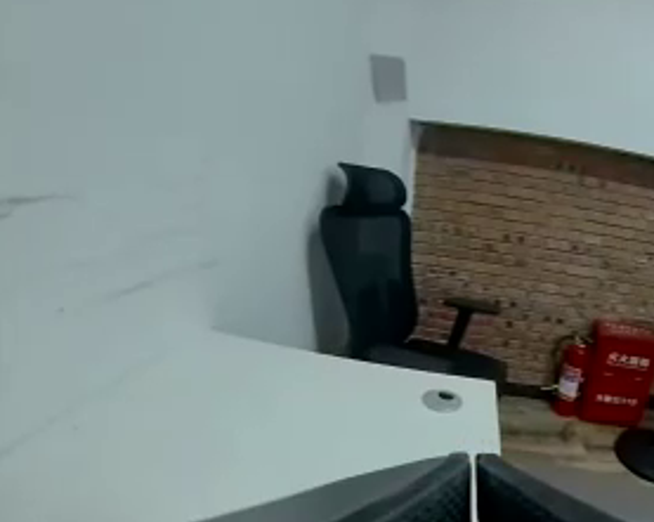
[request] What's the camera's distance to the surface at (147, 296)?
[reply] I'd estimate 639 millimeters.
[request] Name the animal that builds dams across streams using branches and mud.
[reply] The beaver
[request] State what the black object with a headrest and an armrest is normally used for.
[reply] It is normally used for sitting on, such as when working at a desk.
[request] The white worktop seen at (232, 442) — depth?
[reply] Approximately 450 millimeters.
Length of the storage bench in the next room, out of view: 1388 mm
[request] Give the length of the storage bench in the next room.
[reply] 1388 mm
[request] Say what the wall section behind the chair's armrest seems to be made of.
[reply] Brick
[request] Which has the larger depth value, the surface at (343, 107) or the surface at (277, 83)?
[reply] The surface at (343, 107), it's more distant.
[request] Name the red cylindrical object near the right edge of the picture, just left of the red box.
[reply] A fire extinguisher
